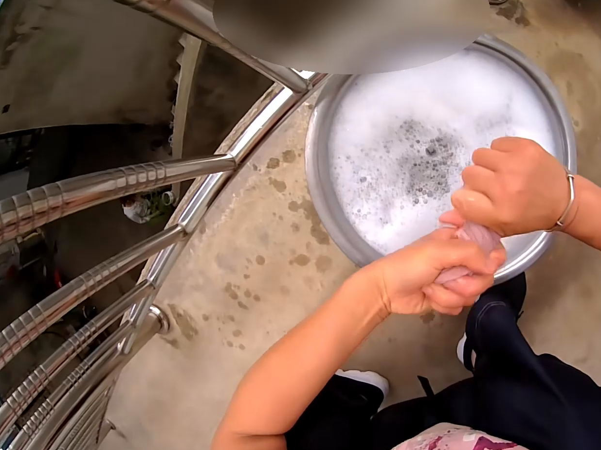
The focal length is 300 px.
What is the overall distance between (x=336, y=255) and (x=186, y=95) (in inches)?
76.93

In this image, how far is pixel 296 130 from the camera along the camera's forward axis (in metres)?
0.49

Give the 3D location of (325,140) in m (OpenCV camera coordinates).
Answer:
(0.030, -0.114, 0.393)

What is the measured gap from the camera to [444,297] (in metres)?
0.22

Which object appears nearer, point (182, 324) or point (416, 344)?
point (416, 344)

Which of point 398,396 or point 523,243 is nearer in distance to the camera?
point 523,243

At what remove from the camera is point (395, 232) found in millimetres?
416

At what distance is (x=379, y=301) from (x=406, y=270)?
42 mm

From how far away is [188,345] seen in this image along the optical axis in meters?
0.69

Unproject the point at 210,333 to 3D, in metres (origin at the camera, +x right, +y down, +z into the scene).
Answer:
(-0.224, 0.243, 0.656)

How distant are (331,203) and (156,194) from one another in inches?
117.01

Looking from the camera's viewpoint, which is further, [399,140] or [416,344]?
[416,344]

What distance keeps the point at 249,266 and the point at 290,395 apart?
1.173ft

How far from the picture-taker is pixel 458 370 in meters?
0.52

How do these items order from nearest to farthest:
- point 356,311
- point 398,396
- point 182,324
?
point 356,311 < point 398,396 < point 182,324

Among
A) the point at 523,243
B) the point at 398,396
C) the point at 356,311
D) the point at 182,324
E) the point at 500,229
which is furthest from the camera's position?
the point at 182,324

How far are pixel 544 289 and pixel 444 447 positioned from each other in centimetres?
47.2

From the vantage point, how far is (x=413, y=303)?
0.25 metres

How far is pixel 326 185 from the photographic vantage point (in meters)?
0.40

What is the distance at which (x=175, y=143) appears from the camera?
2.42 m

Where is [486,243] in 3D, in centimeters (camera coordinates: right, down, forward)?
(14.7, 1.2, 20.7)

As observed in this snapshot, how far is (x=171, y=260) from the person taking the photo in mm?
428

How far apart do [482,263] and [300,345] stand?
6.69 inches
